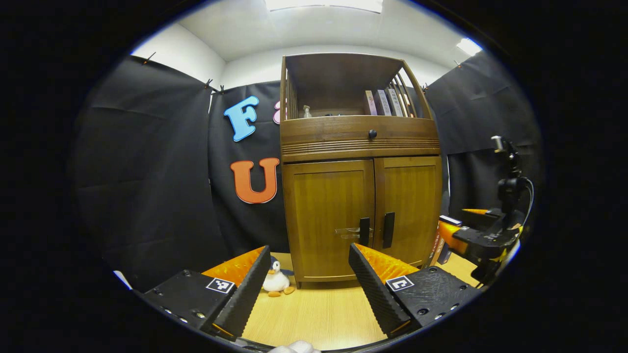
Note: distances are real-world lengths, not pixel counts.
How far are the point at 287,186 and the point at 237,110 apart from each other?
787 millimetres

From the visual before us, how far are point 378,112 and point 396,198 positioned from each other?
485 millimetres

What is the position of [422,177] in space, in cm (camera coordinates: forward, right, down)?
(41.2, 35.1, -0.7)

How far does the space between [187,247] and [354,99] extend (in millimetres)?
1280

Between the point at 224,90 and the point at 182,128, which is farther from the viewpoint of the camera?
the point at 224,90

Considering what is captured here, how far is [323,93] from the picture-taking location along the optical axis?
0.759m

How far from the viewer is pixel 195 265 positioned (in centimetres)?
53.9

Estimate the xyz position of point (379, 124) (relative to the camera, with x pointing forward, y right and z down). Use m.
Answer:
(0.414, 0.204, -0.185)

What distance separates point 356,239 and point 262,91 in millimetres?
1070

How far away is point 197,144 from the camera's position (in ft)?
2.278

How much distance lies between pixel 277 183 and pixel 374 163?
594 mm

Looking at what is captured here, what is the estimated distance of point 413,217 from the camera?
422 mm

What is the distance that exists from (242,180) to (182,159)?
0.389 metres

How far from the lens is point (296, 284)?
1.705 ft

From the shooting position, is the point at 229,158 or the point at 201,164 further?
the point at 229,158

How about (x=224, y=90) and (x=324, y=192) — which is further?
(x=224, y=90)

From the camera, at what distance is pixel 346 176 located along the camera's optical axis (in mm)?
426

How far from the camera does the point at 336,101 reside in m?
0.764

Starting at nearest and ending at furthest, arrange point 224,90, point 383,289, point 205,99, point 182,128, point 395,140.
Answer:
point 383,289
point 395,140
point 182,128
point 205,99
point 224,90

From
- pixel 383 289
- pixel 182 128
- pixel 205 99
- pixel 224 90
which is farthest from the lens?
pixel 224 90

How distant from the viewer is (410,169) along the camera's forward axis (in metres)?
0.416

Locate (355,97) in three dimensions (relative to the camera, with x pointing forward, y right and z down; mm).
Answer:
(755, 246, -522)

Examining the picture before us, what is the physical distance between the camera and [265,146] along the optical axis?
871 millimetres
